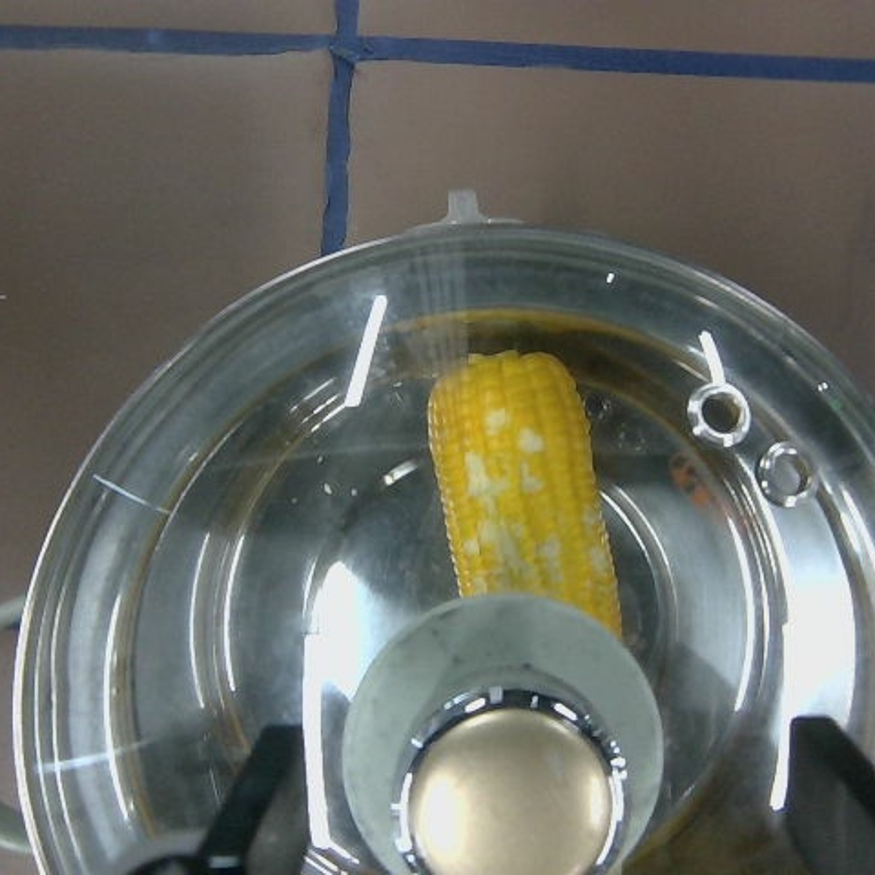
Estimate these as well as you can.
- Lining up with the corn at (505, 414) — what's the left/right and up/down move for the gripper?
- 0.4 centimetres to the left; 5.4 centimetres up
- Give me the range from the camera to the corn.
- 25.7 centimetres
